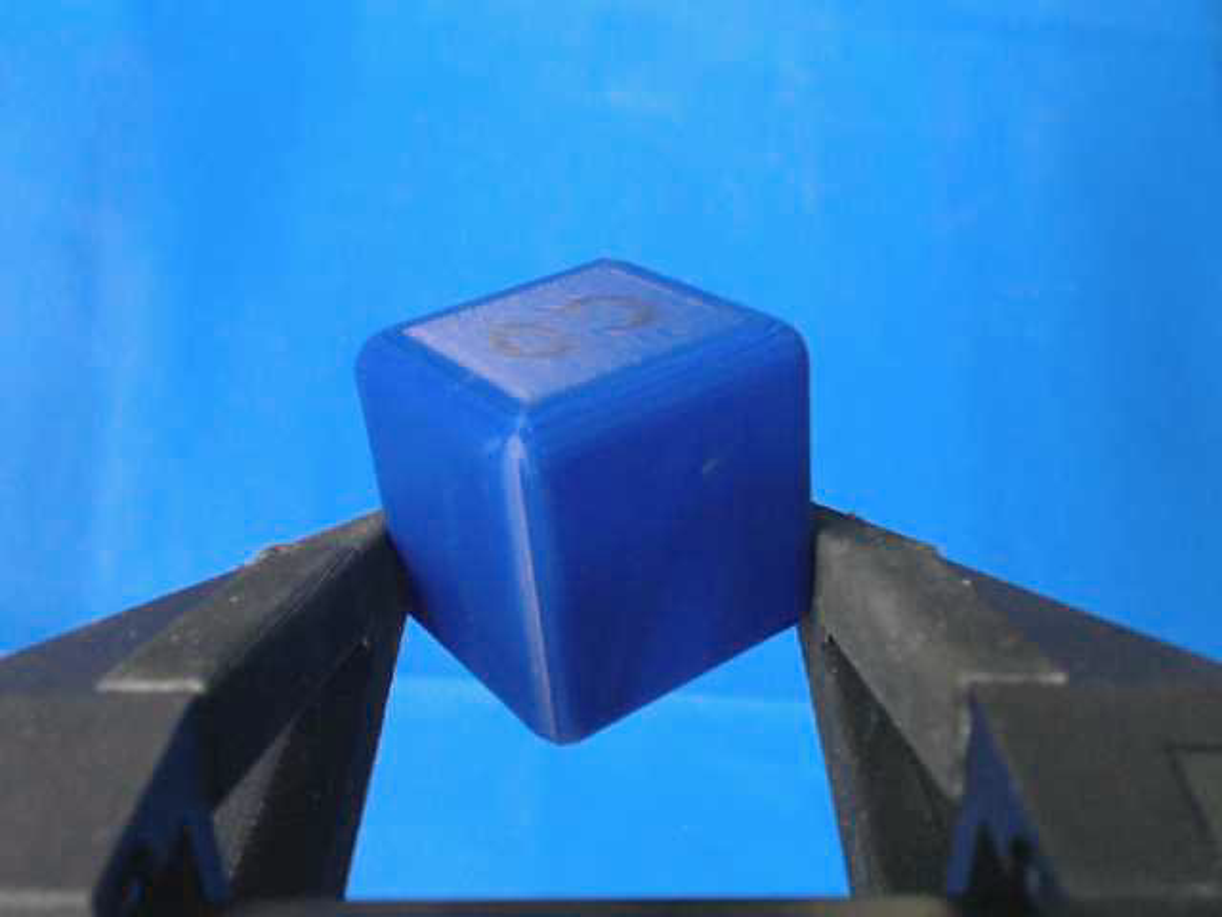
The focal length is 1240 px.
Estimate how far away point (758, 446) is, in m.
0.115
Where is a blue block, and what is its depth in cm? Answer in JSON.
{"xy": [592, 440], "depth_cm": 10.1}
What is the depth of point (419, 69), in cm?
42.7
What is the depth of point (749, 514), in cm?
11.7
